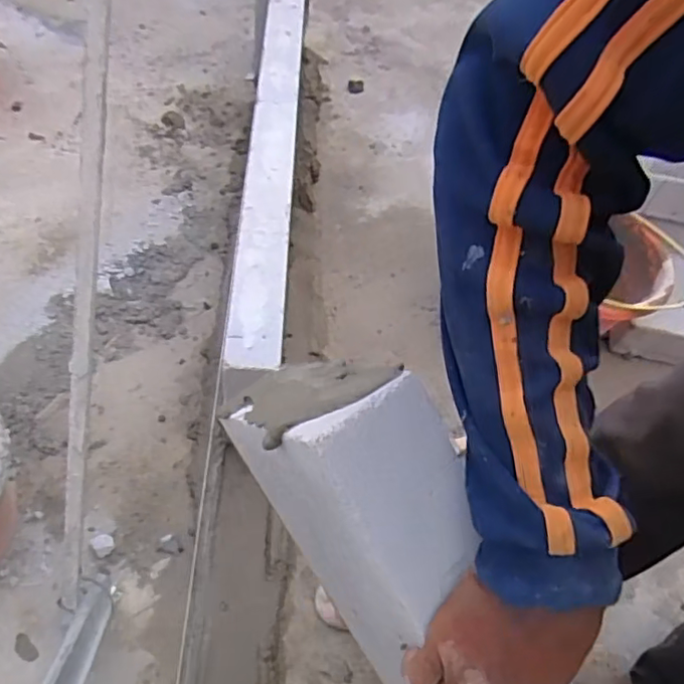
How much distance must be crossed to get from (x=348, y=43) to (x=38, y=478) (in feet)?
5.091

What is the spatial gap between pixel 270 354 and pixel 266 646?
0.380 meters

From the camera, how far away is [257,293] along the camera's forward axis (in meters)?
0.836

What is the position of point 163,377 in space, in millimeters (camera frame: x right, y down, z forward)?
(-309, 65, 989)

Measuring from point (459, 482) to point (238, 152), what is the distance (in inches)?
49.51

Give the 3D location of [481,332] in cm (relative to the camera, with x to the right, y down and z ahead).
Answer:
(6.7, -0.2, 30.4)

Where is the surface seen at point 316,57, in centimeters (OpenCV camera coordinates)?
(-8.4, -75.2, 175.4)

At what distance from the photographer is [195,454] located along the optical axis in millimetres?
874

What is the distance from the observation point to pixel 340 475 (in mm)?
309

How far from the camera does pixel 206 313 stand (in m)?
1.097

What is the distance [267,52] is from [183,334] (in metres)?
0.617

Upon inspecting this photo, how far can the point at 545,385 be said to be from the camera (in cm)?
29.7

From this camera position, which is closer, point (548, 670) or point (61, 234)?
point (548, 670)

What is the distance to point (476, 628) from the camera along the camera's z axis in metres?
0.315

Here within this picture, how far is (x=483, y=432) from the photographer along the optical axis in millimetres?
311

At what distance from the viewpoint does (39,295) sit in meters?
1.071

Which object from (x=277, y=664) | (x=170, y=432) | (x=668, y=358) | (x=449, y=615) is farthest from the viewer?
(x=668, y=358)

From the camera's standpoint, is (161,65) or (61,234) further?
(161,65)

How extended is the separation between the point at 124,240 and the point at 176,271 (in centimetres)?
13.6

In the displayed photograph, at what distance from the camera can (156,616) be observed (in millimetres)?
720

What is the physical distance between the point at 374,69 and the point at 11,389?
133.6cm

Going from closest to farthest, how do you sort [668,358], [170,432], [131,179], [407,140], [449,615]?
[449,615]
[170,432]
[668,358]
[131,179]
[407,140]

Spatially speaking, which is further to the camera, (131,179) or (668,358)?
(131,179)
